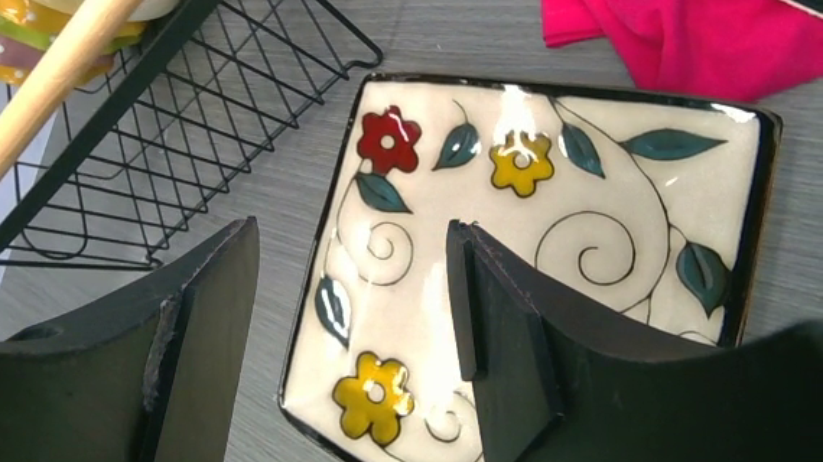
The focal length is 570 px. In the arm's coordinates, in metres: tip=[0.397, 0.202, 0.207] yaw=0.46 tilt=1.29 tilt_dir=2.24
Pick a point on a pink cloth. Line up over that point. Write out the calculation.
Pink cloth: at (689, 26)
Spot straight below the gripper: (566, 305)
Gap right in the image ~ 0.083 m
Gap up in the image ~ 0.117 m
Image right, in the arm's axes = (cos(yaw), sin(yaw)) = (cos(0.46), sin(0.46)) = (0.896, 0.444)
Image up, in the arm's axes = (-sin(yaw), cos(yaw)) = (-0.444, 0.896)
Move = gap right * image right + gap up * image up = 0.083 * (0.896, 0.444) + 0.117 * (-0.444, 0.896) = (0.022, 0.142) m
Goal = tip + move = (0.397, 0.202) + (0.022, 0.142) = (0.419, 0.344) m
Length of the move = sqrt(0.022**2 + 0.142**2) = 0.144 m
Already lined up (within 0.02 m)? 0.144 >= 0.02, so no
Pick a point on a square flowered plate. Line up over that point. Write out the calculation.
Square flowered plate: at (628, 192)
Spot straight below the gripper: (566, 305)
Gap right in the image ~ 0.046 m
Gap up in the image ~ 0.041 m
Image right, in the arm's axes = (cos(yaw), sin(yaw)) = (cos(0.46), sin(0.46)) = (0.896, 0.444)
Image up, in the arm's axes = (-sin(yaw), cos(yaw)) = (-0.444, 0.896)
Move = gap right * image right + gap up * image up = 0.046 * (0.896, 0.444) + 0.041 * (-0.444, 0.896) = (0.023, 0.057) m
Goal = tip + move = (0.397, 0.202) + (0.023, 0.057) = (0.420, 0.259) m
Length of the move = sqrt(0.023**2 + 0.057**2) = 0.061 m
Already lined up (within 0.02 m)? 0.061 >= 0.02, so no
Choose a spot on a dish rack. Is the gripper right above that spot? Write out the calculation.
Dish rack: at (173, 94)
Spot straight below the gripper: (566, 305)
Gap right in the image ~ -0.339 m
Gap up in the image ~ 0.217 m
Image right, in the arm's axes = (cos(yaw), sin(yaw)) = (cos(0.46), sin(0.46)) = (0.896, 0.444)
Image up, in the arm's axes = (-sin(yaw), cos(yaw)) = (-0.444, 0.896)
Move = gap right * image right + gap up * image up = -0.339 * (0.896, 0.444) + 0.217 * (-0.444, 0.896) = (-0.400, 0.044) m
Goal = tip + move = (0.397, 0.202) + (-0.400, 0.044) = (-0.003, 0.246) m
Length of the move = sqrt((-0.400)**2 + 0.044**2) = 0.402 m
Lined up (within 0.02 m)? 0.402 >= 0.02, so no
